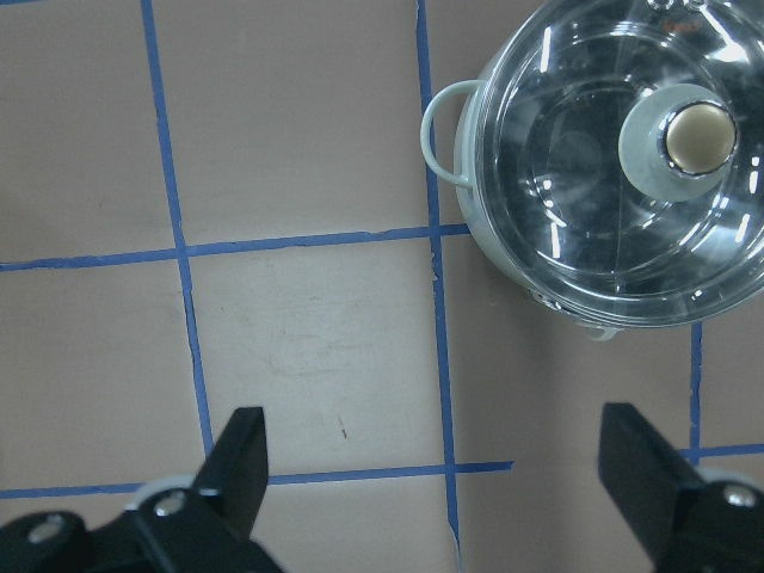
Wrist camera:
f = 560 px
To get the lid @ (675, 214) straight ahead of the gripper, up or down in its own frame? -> up
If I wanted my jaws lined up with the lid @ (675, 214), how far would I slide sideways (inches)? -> 8.3 to the right
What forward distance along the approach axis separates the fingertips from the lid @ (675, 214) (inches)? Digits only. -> 12.2
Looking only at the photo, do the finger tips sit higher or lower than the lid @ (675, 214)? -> lower
